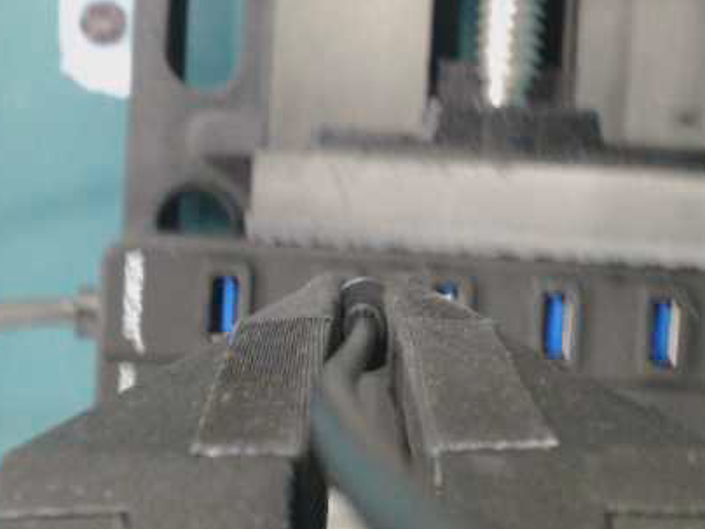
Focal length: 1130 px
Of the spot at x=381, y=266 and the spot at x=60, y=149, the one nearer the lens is the spot at x=381, y=266.
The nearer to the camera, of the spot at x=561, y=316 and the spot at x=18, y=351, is the spot at x=561, y=316.
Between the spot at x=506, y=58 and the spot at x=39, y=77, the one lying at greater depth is the spot at x=39, y=77.
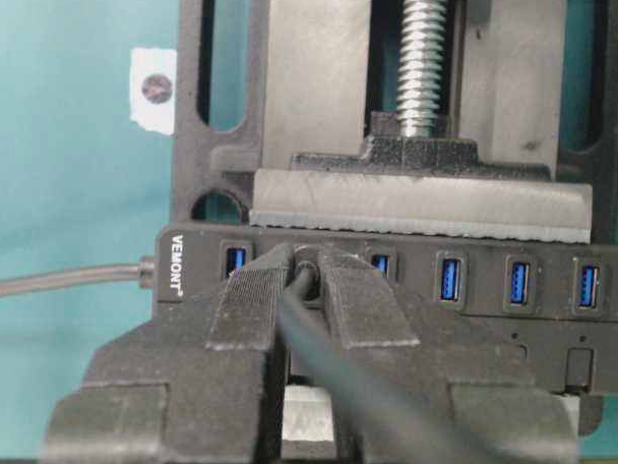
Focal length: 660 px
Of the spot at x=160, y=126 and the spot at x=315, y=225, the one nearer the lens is the spot at x=315, y=225.
